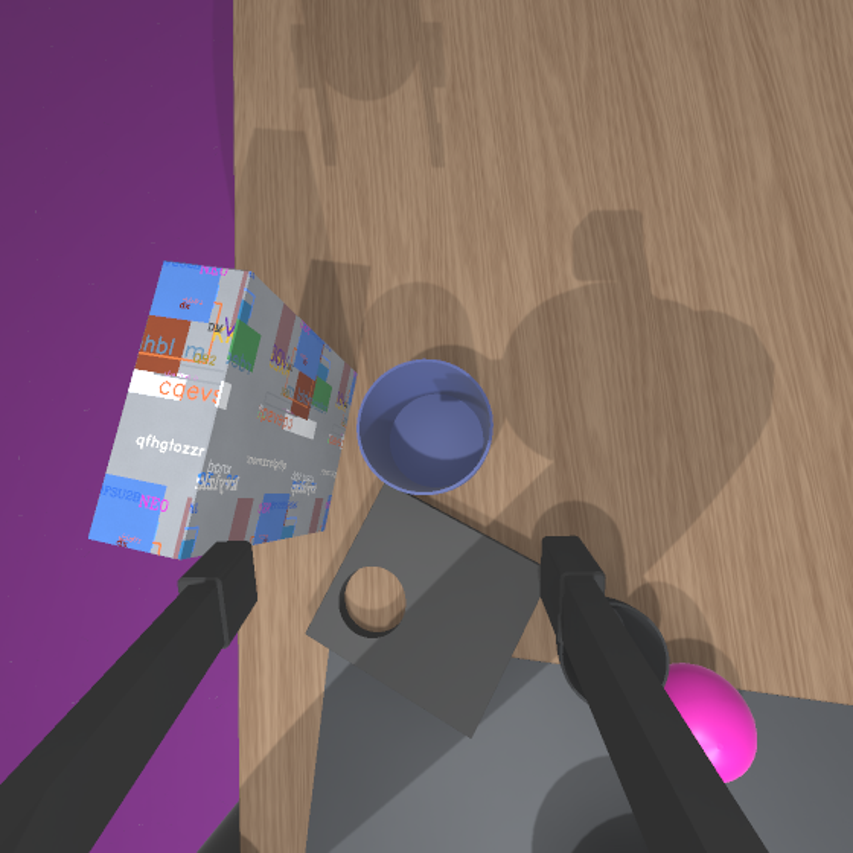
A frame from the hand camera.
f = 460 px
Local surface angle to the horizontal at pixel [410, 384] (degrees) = 86
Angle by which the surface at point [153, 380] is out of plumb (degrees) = 90
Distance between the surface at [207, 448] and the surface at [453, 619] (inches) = 8.9
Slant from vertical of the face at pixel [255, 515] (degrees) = 0
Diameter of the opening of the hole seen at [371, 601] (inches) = 2.1
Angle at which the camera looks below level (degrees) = 79
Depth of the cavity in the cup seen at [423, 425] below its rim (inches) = 3.1
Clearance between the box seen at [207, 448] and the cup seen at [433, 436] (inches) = 1.3
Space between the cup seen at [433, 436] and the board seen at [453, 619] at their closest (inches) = 0.3
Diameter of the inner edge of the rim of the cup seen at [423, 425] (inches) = 3.5
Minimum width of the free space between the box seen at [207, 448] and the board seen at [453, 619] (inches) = 1.2
